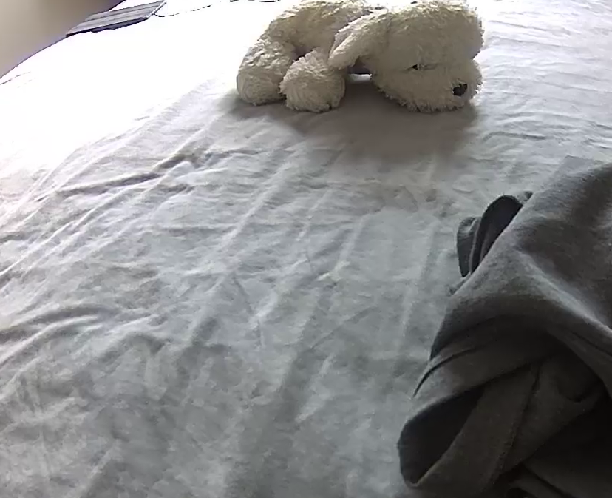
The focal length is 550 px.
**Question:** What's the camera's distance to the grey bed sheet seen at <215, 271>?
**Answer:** Approximately 35.2 centimeters.

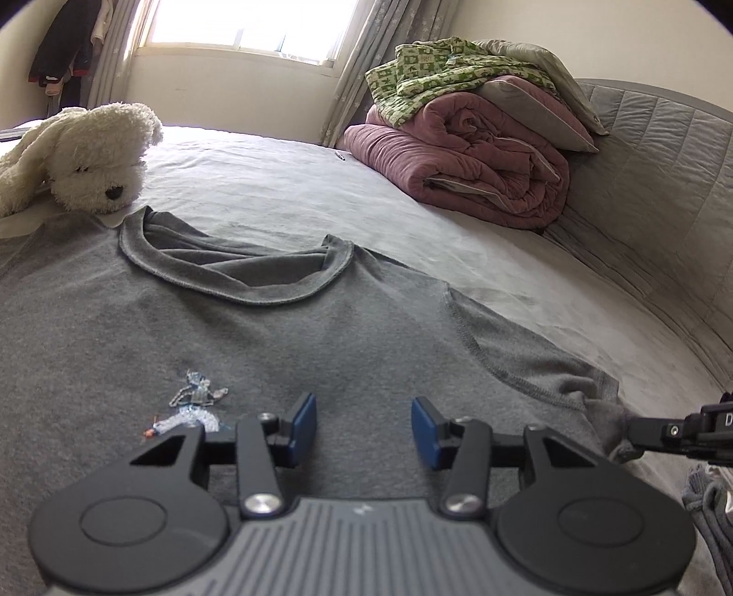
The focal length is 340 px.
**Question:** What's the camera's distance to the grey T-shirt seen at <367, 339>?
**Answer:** Approximately 21.0 centimeters.

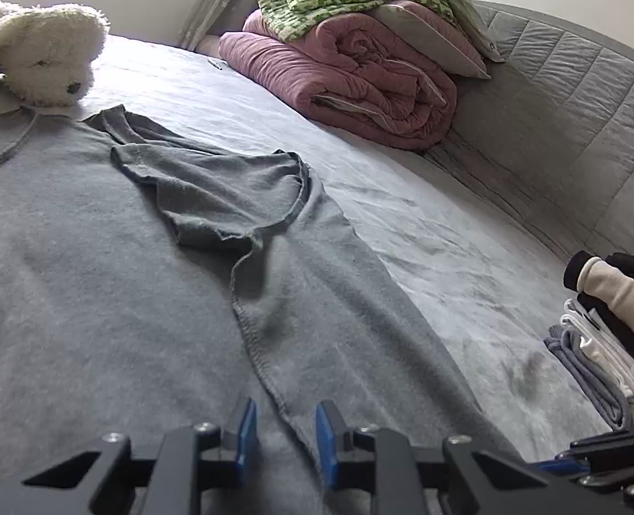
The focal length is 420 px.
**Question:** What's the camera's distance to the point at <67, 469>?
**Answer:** Approximately 6.8 centimeters.

